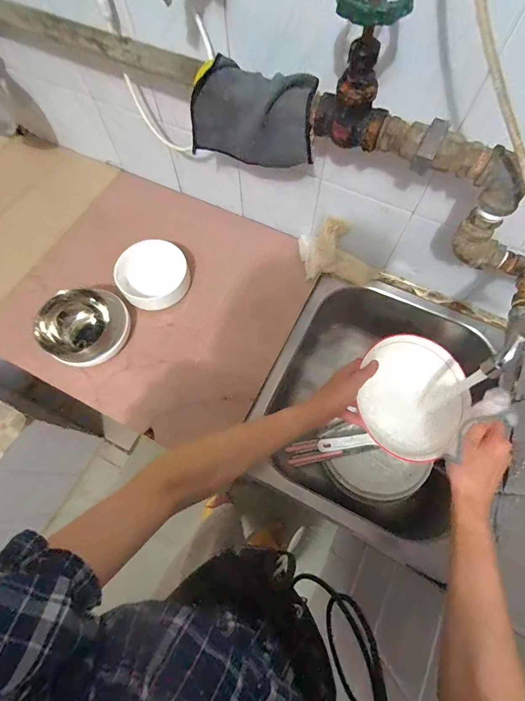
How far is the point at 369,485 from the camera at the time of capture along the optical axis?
586 mm

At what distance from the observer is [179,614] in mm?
238

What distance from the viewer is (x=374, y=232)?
0.56 metres

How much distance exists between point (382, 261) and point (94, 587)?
1.960ft

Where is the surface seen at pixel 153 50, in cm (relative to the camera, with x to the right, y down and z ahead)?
(-13.3, -36.4, 40.7)

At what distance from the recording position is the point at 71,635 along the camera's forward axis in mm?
167

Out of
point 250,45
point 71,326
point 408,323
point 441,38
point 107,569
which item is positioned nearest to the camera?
point 107,569

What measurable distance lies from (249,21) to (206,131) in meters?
0.12

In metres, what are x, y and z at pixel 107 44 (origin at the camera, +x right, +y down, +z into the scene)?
(-0.196, -0.385, 0.421)

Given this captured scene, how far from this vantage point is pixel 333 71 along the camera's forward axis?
15.00 inches

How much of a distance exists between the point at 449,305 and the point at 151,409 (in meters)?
0.56

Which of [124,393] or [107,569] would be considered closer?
[107,569]

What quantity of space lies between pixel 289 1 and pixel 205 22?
4.30 inches

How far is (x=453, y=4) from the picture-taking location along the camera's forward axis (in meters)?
0.30

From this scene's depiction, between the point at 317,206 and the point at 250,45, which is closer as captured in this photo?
the point at 250,45

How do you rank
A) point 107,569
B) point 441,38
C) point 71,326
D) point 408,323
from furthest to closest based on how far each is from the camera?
point 408,323
point 71,326
point 441,38
point 107,569

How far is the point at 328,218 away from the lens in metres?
0.58

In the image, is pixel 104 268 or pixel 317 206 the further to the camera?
pixel 104 268

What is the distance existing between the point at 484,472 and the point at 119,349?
546mm

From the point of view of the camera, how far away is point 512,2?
0.28 m

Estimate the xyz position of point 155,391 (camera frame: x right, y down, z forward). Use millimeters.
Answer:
(-186, 72, 570)

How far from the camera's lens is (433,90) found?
355mm

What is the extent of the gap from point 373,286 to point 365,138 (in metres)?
0.31
